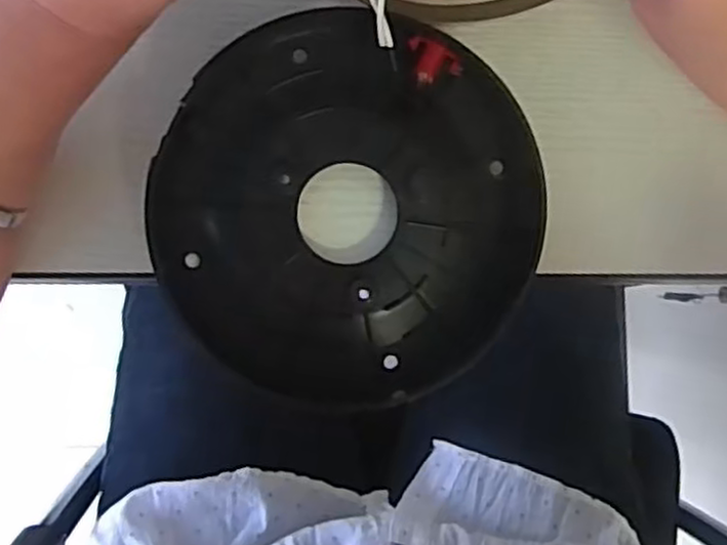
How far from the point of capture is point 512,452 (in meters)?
0.526

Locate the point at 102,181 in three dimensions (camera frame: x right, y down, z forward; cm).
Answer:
(-10.2, -3.5, 28.7)

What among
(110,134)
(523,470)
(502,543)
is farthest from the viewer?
(523,470)

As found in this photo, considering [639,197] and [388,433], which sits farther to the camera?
[388,433]

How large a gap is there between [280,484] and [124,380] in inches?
5.75

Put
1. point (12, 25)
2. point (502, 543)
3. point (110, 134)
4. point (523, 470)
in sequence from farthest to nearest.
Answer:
point (523, 470), point (502, 543), point (110, 134), point (12, 25)

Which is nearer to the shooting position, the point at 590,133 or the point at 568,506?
the point at 590,133

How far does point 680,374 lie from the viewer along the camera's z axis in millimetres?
870

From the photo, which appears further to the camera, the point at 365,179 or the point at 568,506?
the point at 568,506

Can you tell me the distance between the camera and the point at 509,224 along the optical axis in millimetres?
297

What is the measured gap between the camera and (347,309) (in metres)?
0.288

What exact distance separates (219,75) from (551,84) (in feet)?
0.458

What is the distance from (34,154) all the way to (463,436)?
1.248ft

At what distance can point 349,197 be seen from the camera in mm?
292

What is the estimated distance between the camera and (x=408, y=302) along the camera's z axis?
29.3 centimetres

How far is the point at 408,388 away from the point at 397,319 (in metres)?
0.029

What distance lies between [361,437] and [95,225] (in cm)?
31.8

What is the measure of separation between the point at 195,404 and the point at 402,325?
0.827 ft

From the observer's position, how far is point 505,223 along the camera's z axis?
297 millimetres

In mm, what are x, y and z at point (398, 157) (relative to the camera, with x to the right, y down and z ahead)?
(13, -44, 284)

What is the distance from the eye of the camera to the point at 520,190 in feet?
0.970

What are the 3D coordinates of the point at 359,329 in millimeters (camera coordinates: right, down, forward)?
(-2, 22, 289)

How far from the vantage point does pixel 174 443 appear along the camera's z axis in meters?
0.497
